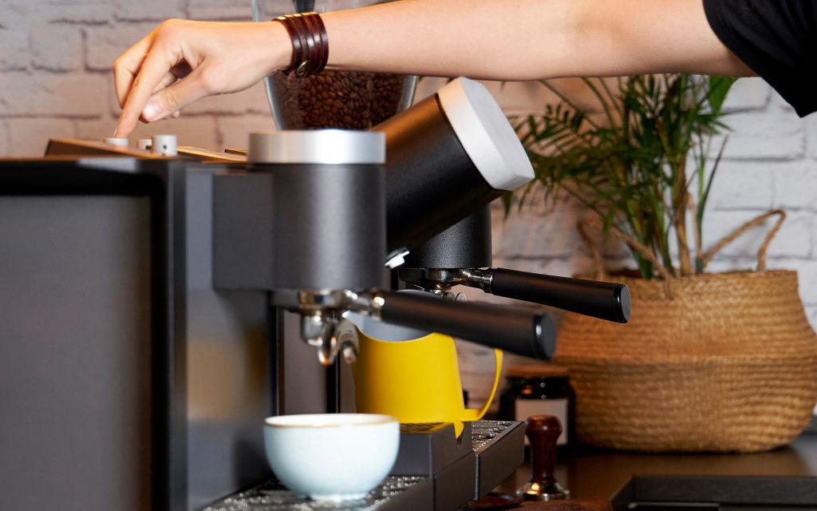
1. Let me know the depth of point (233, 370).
About 48.2 inches
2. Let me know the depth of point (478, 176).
About 51.4 inches
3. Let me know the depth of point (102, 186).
About 46.3 inches
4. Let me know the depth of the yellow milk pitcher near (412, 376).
About 54.8 inches
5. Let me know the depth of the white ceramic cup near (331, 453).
About 46.2 inches
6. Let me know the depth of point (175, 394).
About 45.2 inches
